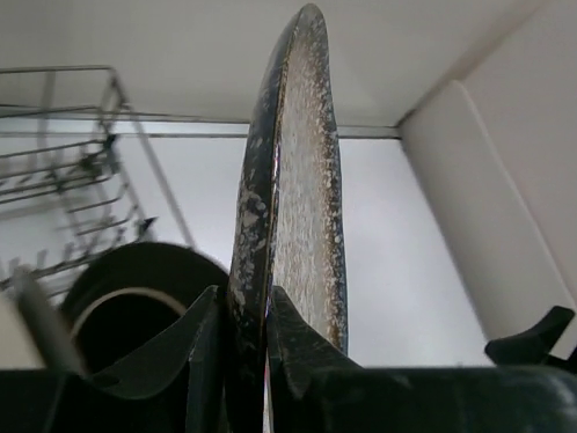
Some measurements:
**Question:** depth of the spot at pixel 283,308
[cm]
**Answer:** I'd estimate 11.6 centimeters.

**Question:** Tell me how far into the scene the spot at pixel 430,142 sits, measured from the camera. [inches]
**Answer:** I'd say 37.6 inches.

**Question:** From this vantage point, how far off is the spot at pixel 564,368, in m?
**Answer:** I'd estimate 0.439 meters.

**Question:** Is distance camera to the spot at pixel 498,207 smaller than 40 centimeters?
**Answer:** no

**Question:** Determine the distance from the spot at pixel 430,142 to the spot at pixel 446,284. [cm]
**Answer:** My estimate is 29.7 centimeters.

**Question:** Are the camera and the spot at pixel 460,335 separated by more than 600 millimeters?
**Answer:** yes

